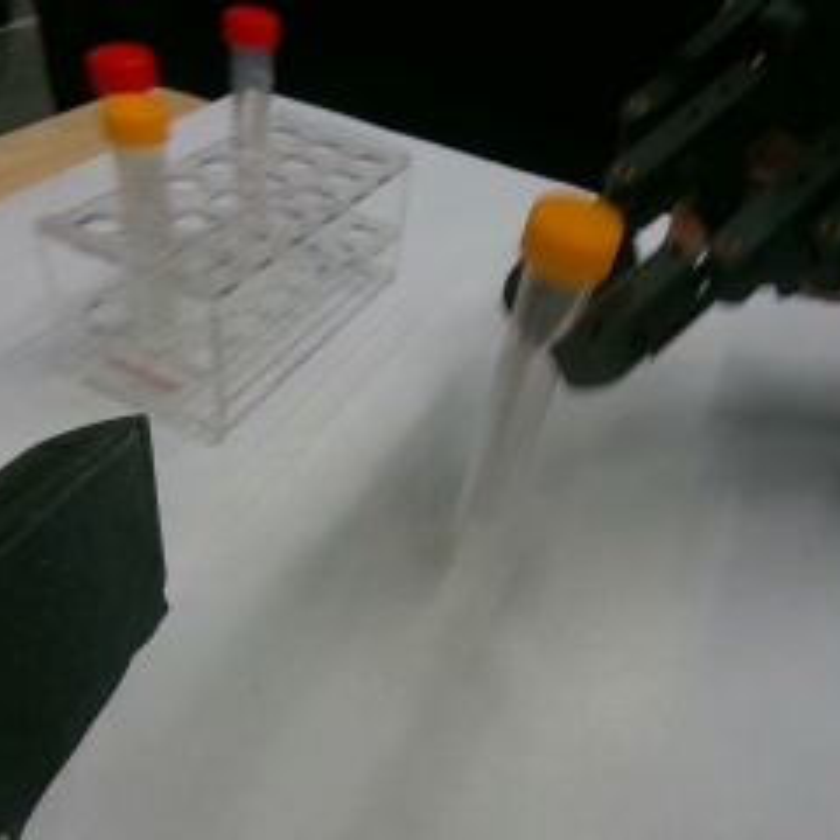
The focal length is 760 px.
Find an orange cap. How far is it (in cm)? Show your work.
Pixel: (575, 225)
Edges: (523, 231), (616, 247)
Span in pixels = √((616 - 523)² + (247 - 231)²) = 94 px
Actual span ≈ 2.1 cm
Depth = focal length · actual span / span in pixels = 760 · 2.1 / 94 = 17.0 cm
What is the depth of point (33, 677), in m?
0.066
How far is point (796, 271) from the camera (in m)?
0.176
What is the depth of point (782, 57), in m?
0.195
